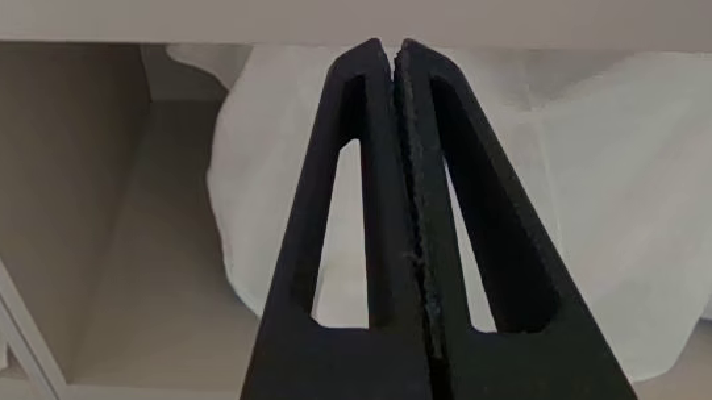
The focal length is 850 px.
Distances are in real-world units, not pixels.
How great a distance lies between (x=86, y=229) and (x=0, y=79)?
21.1cm

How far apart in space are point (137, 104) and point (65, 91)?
7.39 inches

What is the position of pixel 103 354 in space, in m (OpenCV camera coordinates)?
(-0.222, 0.133, 0.746)

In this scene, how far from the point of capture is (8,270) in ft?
1.965

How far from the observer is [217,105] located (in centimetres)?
90.2

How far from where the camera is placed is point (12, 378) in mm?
725

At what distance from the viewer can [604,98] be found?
57.1cm

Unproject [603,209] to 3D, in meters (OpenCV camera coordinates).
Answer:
(0.176, 0.005, 0.623)

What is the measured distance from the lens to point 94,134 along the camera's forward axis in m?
0.741

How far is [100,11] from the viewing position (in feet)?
1.309

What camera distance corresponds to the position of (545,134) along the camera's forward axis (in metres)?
0.597

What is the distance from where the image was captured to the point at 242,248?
0.675 m

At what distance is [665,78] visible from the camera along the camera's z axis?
550 mm

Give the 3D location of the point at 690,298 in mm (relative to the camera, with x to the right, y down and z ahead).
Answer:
(260, 75, 685)

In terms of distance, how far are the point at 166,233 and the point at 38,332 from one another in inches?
7.13
